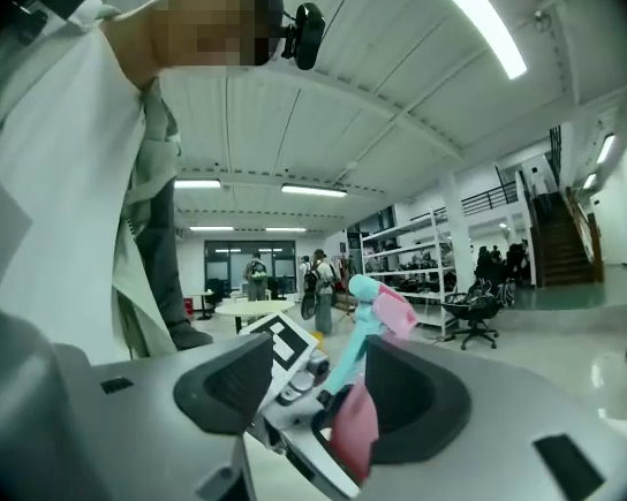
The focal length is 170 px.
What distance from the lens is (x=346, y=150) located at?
8.023 ft

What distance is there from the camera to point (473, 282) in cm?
211.7

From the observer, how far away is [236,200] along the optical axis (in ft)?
12.65

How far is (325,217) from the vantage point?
5324 mm

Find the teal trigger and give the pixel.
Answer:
(349,349)

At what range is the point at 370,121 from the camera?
1.86 m

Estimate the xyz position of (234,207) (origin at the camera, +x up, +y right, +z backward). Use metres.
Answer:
(1.105, -2.036, -4.231)

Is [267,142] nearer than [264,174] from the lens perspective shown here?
Yes

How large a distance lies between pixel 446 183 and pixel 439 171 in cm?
28.9

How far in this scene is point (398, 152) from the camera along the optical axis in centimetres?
244.7

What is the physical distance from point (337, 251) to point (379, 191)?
2.81m

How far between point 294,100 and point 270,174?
1.57m

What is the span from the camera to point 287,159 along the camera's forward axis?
8.556 feet

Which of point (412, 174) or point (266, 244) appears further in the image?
point (266, 244)

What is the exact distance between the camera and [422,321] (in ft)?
7.89

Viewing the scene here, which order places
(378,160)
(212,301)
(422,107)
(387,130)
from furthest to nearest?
(212,301) → (378,160) → (387,130) → (422,107)

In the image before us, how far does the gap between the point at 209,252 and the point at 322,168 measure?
460.3 centimetres

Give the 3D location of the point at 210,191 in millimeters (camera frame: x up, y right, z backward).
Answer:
(1237, -2161, -3269)
